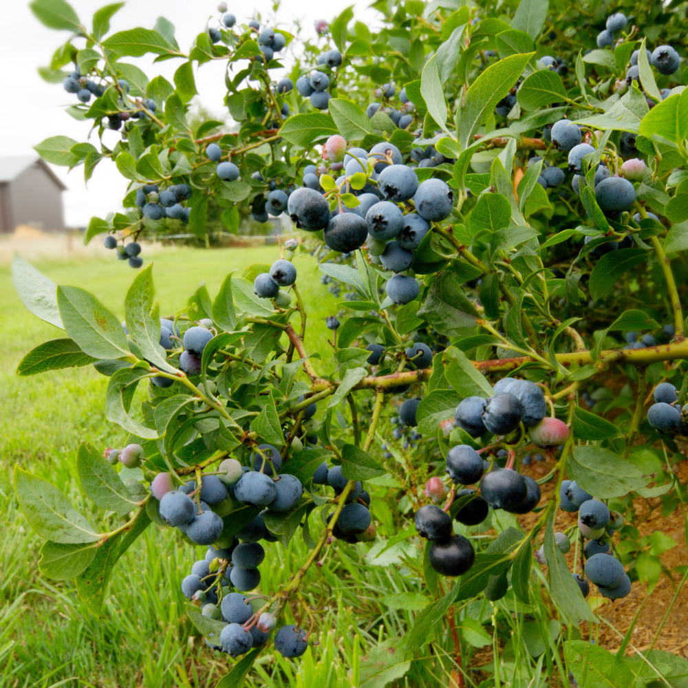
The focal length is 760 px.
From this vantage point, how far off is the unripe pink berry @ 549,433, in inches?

10.1 in

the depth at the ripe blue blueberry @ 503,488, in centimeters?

24.5 cm

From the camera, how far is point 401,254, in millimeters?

291 mm

